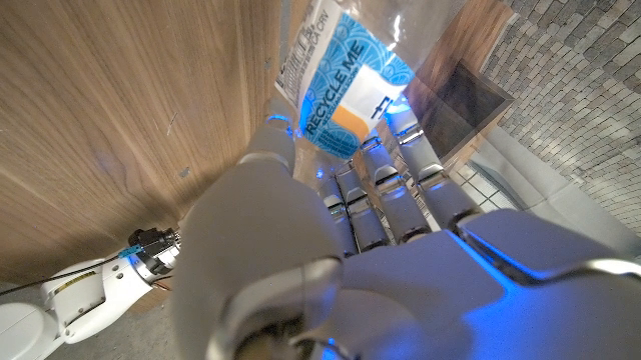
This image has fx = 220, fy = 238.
### I want to know how far the point at x=98, y=284 is from the camera. Use cm.
31.2

### I want to know how far the point at x=154, y=59 is from the camera. Use cm.
25.8

### I want to know how far the point at x=545, y=32 is from the camera. Use cm.
34.8

### I want to know how far the point at x=562, y=128 is from the camera. Use cm.
38.2

### I want to know how far the point at x=219, y=67 is from the camera. Use cm.
31.7

### I want to know how far the point at x=198, y=165 is from the camera. Use cm.
41.8

### Let me know the depth of the point at x=207, y=117. Use cm.
36.0

